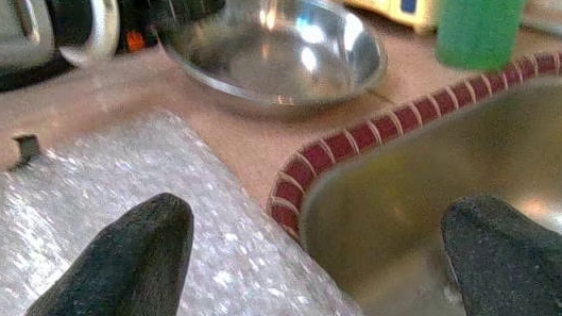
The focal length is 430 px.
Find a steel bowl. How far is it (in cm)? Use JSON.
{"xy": [286, 52], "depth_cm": 36.7}
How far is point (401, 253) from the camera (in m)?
0.35
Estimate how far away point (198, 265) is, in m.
0.17
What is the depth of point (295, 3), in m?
0.36
